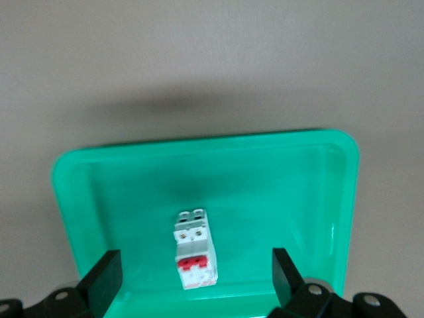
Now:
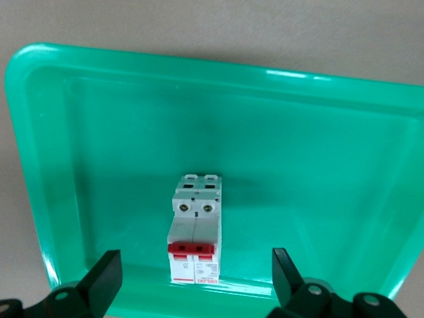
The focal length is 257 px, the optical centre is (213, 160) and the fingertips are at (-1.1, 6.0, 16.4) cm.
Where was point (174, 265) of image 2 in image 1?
[183, 277]
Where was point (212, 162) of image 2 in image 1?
[197, 200]
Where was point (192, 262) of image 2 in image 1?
[194, 271]
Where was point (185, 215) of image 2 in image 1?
[184, 241]
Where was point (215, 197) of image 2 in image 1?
[202, 224]
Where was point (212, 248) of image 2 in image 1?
[206, 258]
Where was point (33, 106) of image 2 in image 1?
[71, 188]
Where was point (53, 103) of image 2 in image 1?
[82, 183]
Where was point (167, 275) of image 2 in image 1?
[181, 291]
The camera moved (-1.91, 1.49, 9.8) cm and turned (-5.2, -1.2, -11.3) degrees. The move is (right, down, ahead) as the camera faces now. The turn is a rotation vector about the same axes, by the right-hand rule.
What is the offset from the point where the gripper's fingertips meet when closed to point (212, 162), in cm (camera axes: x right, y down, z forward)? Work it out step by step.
Same point in image 1: (197, 200)
Lens distortion: small
Without the rotation = (197, 200) rotated by (5.2, 1.2, 11.3) degrees = (197, 173)
Parallax in x = 197 - 212 = -15 px
Pixels from centre = 197 - 213 = -16 px
Depth = (focal length * move right - pixels from centre * move ahead) / parallax = (257 * (-1.91) - (-16) * 9.8) / (-15) = (-490.87 - (-156.8)) / (-15) = -334.07 / (-15) = 22.3 cm
Right of the camera = (x - centre x) * depth / focal length = (212 - 213) * 22.3 / 257 = -0.1 cm
Down from the camera = (y - centre y) * depth / focal length = (162 - 160) * 22.3 / 257 = 0.2 cm
From the fingertips = (right, down, depth) - fingertips = (-0.1, 0.2, 22.3) - (-1.1, 6.0, 16.4) = (1.0, -5.8, 5.9) cm
If I closed now, would that point be between the fingertips? no
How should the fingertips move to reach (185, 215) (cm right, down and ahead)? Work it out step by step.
Same point in image 1: (184, 241)
Lens distortion: small
Without the rotation = (184, 241) rotated by (5.2, 1.2, 11.3) degrees = (177, 209)
Parallax in x = 177 - 185 = -8 px, too small to triangulate
Estimated depth: about 19.5 cm
Right of the camera = (x - centre x) * depth / focal length = (185 - 213) * 19.5 / 257 = -2.1 cm
Down from the camera = (y - centre y) * depth / focal length = (215 - 160) * 19.5 / 257 = 4.2 cm
From the fingertips = (right, down, depth) - fingertips = (-2.1, 4.2, 19.5) - (-1.1, 6.0, 16.4) = (-1.0, -1.8, 3.1) cm
If I closed now, would that point be between the fingertips? no
